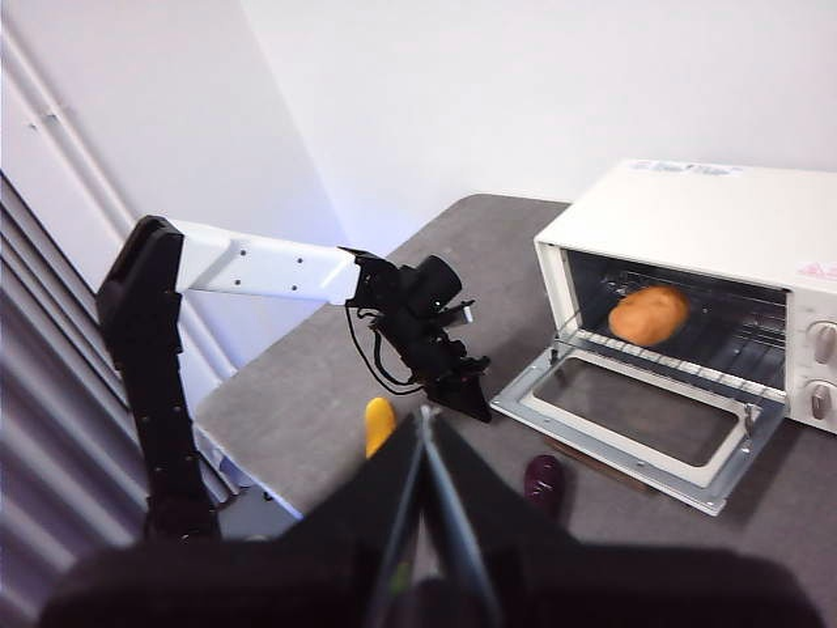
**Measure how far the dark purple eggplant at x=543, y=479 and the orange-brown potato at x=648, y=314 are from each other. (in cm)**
22.2 centimetres

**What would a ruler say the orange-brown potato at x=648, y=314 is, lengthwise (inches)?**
3.7 inches

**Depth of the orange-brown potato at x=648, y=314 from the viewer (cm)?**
67.7 centimetres

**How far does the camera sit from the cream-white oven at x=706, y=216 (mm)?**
653 millimetres

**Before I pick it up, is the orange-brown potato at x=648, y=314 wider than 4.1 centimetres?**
yes

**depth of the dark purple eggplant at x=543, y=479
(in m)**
0.656 metres

